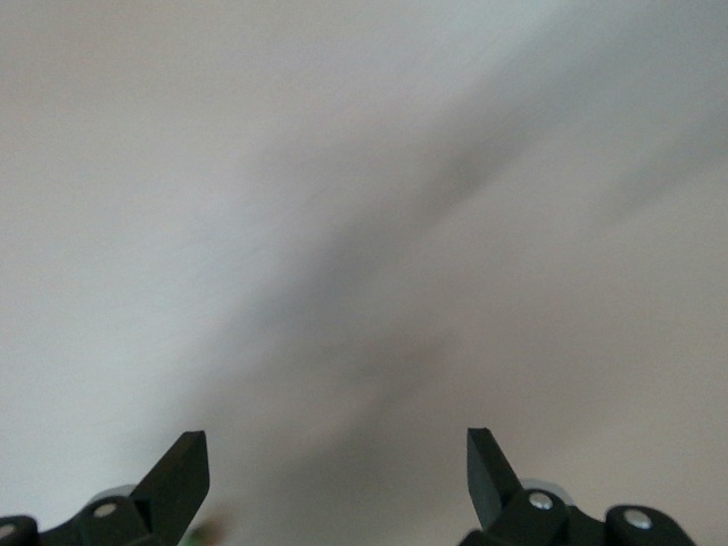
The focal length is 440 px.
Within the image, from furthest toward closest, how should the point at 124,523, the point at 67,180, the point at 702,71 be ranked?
the point at 67,180
the point at 702,71
the point at 124,523

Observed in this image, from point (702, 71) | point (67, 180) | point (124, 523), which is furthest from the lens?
point (67, 180)

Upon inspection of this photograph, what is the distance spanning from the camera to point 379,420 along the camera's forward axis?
0.314 m

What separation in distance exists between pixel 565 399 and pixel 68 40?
14.23 inches

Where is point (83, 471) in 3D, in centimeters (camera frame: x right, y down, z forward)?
(-24.9, 17.3, 38.3)

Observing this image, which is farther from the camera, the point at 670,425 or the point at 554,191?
the point at 670,425

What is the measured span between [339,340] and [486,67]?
0.181 meters

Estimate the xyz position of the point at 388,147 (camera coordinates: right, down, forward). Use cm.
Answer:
(1.2, -6.8, 23.6)

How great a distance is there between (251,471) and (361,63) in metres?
0.310

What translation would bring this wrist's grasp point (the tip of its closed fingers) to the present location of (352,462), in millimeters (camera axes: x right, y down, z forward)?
(-1, 83, 171)

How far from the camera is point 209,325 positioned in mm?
299

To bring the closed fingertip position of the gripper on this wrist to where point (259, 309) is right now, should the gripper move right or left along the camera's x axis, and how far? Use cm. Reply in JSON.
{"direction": "left", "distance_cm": 5.9}

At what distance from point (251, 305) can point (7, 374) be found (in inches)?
8.92

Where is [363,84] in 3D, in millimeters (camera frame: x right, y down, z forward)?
(-2, -97, 225)

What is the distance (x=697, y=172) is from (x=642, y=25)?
78 millimetres

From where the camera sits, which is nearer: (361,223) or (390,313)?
(361,223)

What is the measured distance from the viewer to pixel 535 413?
29.4cm

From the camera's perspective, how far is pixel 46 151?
26.4 cm

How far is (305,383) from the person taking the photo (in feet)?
1.015

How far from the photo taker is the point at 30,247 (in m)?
0.294

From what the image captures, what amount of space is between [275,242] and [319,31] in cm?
11.8

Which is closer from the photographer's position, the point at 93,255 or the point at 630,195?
the point at 630,195

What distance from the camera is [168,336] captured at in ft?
1.011

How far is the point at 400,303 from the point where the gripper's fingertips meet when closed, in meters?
0.122

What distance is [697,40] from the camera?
19.8cm

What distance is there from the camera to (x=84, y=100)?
24.8 centimetres

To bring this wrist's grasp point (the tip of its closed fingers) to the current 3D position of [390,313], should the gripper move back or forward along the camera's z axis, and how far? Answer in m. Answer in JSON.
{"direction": "forward", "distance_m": 0.114}
